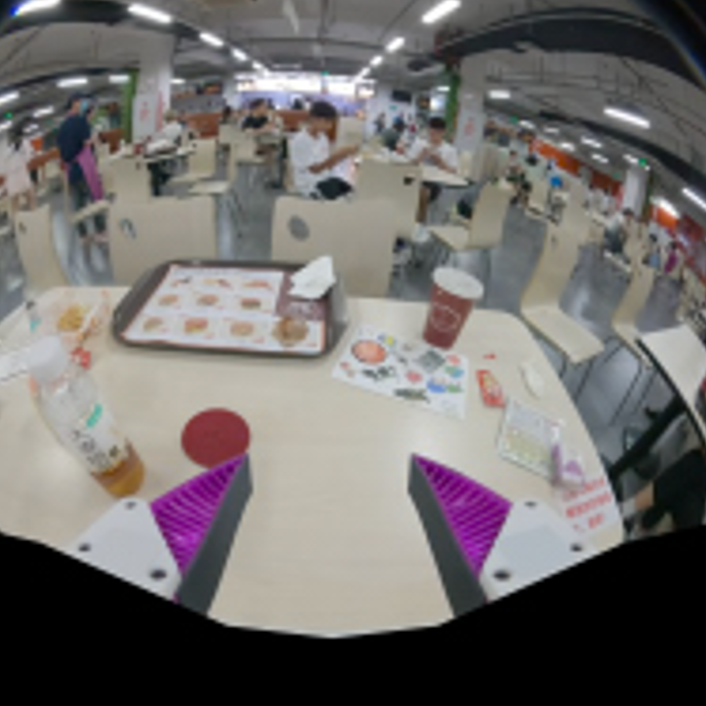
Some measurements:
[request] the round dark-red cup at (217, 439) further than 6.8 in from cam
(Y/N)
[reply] Y.
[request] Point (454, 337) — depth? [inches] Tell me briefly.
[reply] The distance from the camera to point (454, 337) is 22.6 in.
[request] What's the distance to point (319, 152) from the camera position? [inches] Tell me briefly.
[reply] Point (319, 152) appears at a camera distance of 86.5 in.
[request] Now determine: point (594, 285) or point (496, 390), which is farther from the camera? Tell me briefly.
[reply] Ranking point (594, 285) and point (496, 390) by depth, the farther comes out as point (594, 285).
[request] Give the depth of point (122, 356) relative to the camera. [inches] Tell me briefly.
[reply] The camera is separated from point (122, 356) by 17.8 in.
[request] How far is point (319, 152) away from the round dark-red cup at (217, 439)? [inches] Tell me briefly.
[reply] Measured point to point, point (319, 152) and the round dark-red cup at (217, 439) are 96.6 in apart.
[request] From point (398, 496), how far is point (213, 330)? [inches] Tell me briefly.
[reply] From point (398, 496) to point (213, 330) it is 15.4 in.
